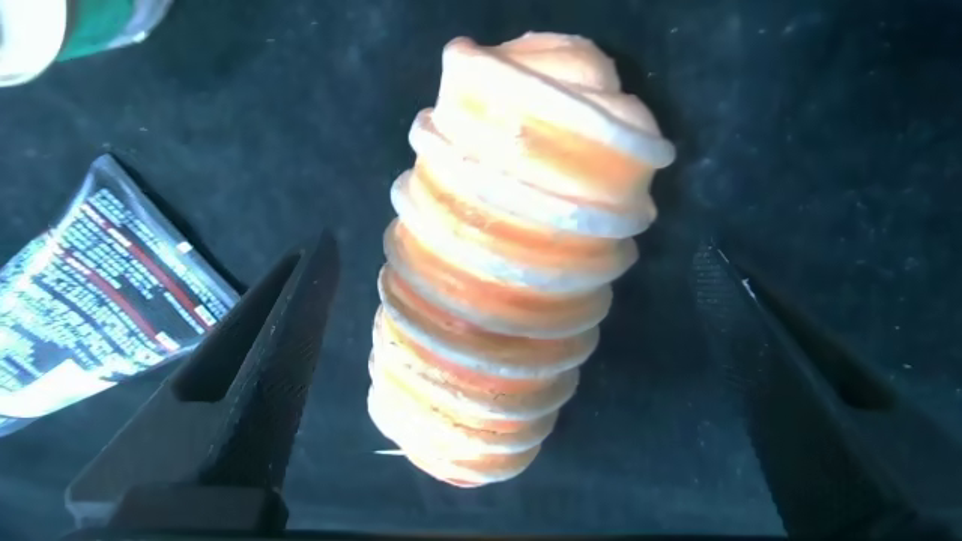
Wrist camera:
Tell me the width of the ridged orange-and-cream bread roll in the real world. Report lengths in cm. 5.9
Need to know how long the ridged orange-and-cream bread roll is before moving on. Report lengths in cm. 12.4
depth of the ridged orange-and-cream bread roll
Report lengths in cm. 10.1
